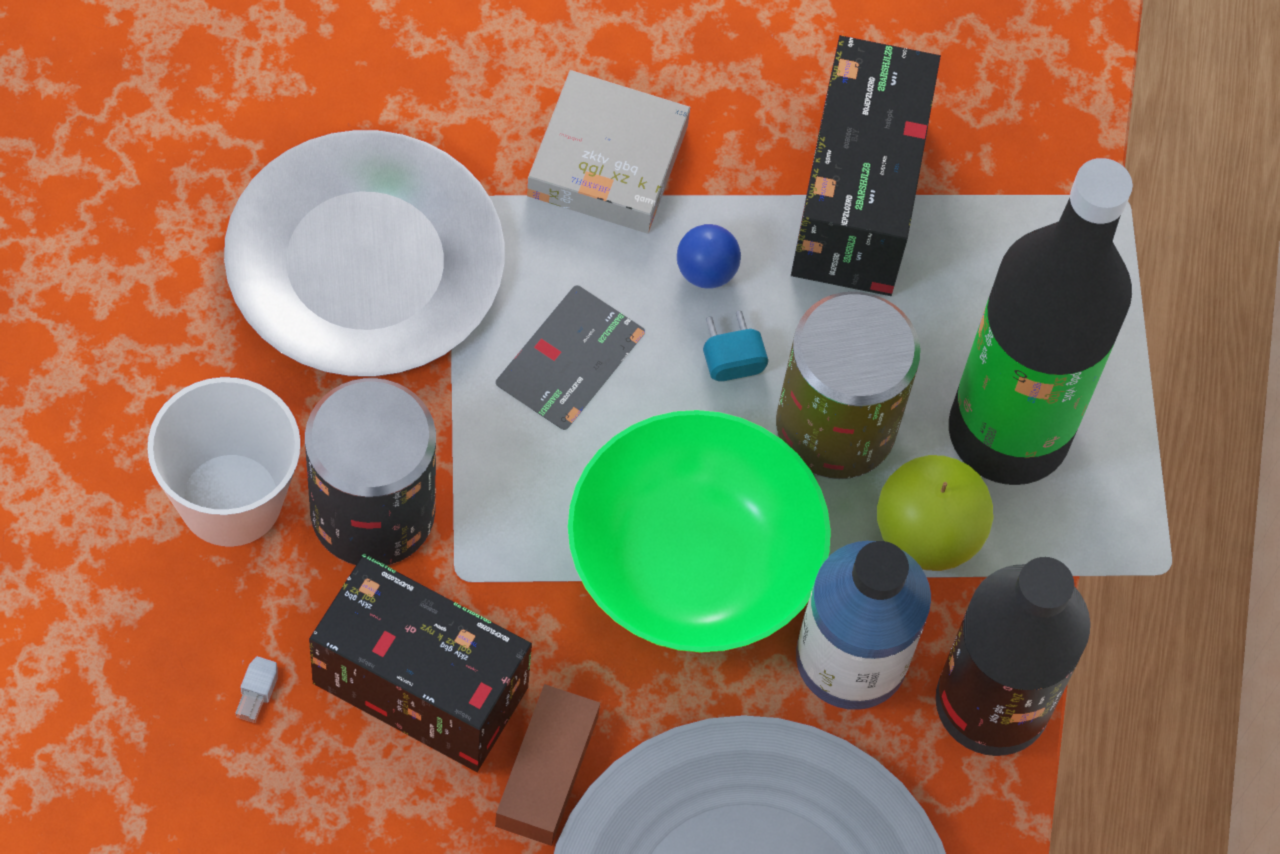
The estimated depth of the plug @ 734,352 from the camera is 1.97 meters.
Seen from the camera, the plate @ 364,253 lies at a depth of 2.00 meters.
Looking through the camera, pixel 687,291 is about 2.01 meters away.
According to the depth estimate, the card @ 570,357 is 1.98 meters from the camera.
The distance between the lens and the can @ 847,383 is 1.87 meters.
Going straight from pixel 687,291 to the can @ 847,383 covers 0.18 meters.
